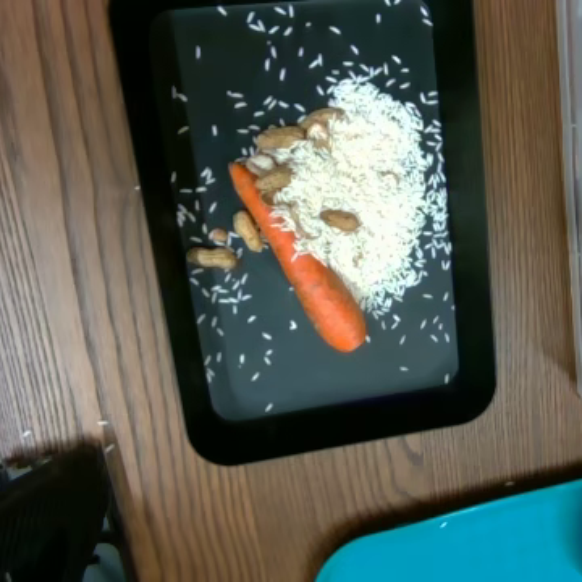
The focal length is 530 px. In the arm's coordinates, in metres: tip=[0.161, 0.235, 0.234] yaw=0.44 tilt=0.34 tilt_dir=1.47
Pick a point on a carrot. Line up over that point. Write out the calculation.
Carrot: at (332, 309)
Spot straight below the gripper: (287, 284)
Offset right in the picture ≈ 0.025 m
Offset up in the picture ≈ -0.012 m
Picture right, in the arm's axes = (cos(yaw), sin(yaw)) = (cos(0.44), sin(0.44)) = (0.905, 0.426)
Picture up, in the arm's axes = (-sin(yaw), cos(yaw)) = (-0.426, 0.905)
Move = offset right · picture right + offset up · picture up = 0.025 · (0.905, 0.426) + (-0.012) · (-0.426, 0.905) = (0.028, 0.000) m
New position = tip + move = (0.161, 0.235) + (0.028, 0.000) = (0.189, 0.235) m
Length of the move = √(0.028² + 0.000²) = 0.028 m
Lined up already (within 0.02 m)? 0.028 ≥ 0.02, so no
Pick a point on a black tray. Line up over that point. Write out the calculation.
Black tray: at (328, 398)
Spot straight below the gripper: (287, 284)
Offset right in the picture ≈ 0.027 m
Offset up in the picture ≈ -0.076 m
Picture right, in the arm's axes = (cos(yaw), sin(yaw)) = (cos(0.44), sin(0.44)) = (0.905, 0.426)
Picture up, in the arm's axes = (-sin(yaw), cos(yaw)) = (-0.426, 0.905)
Move = offset right · picture right + offset up · picture up = 0.027 · (0.905, 0.426) + (-0.076) · (-0.426, 0.905) = (0.057, -0.057) m
New position = tip + move = (0.161, 0.235) + (0.057, -0.057) = (0.218, 0.178) m
Length of the move = √(0.057² + (-0.057)²) = 0.081 m
Lined up already (within 0.02 m)? 0.081 ≥ 0.02, so no
